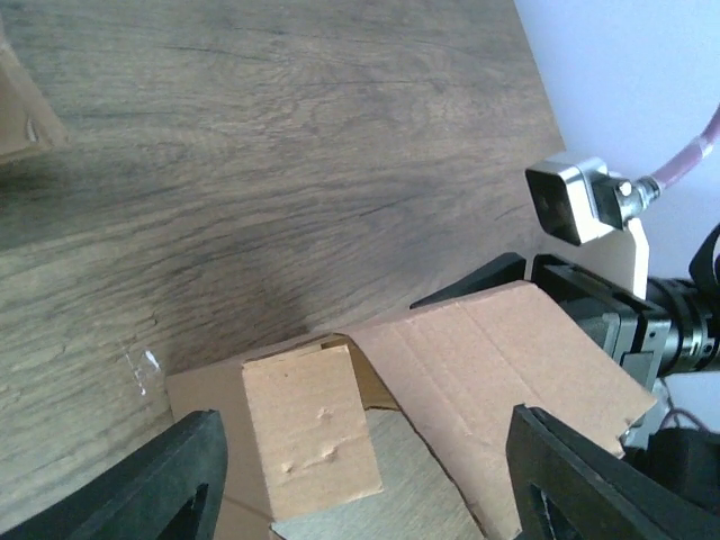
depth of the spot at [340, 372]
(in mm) 164 millimetres.
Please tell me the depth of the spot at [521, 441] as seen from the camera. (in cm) 8.8 centimetres.
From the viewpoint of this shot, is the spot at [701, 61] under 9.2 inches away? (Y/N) N.
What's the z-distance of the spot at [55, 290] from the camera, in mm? 222 millimetres.
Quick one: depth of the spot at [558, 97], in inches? 26.0 inches.
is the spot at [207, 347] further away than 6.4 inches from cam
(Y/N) Y.
